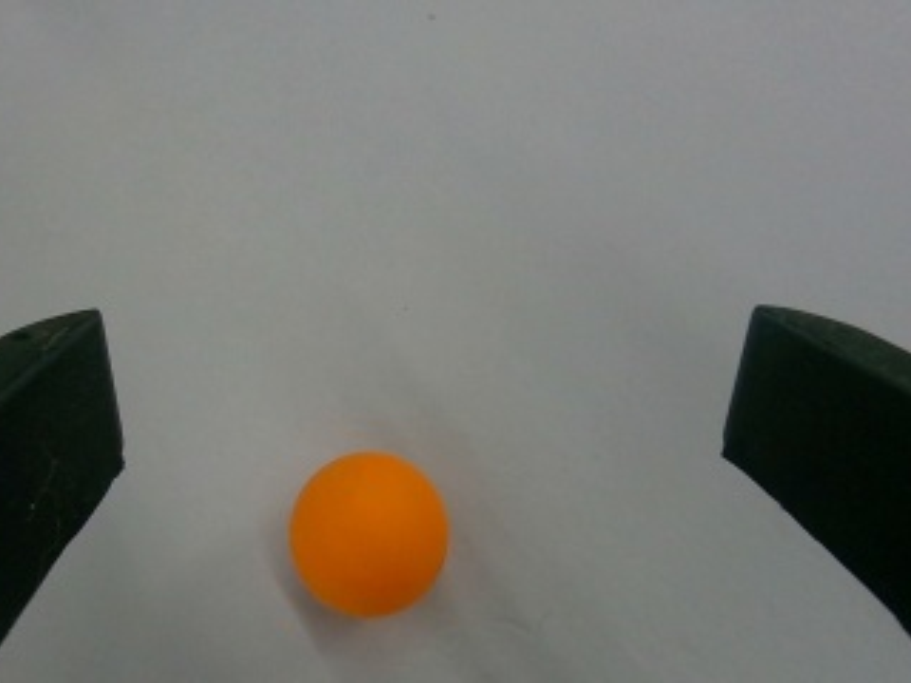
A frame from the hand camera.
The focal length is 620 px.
How wide should I open the fingers to get around the ball?

about 0.038 m

For this image, determine the depth of the ball.

about 0.145 m

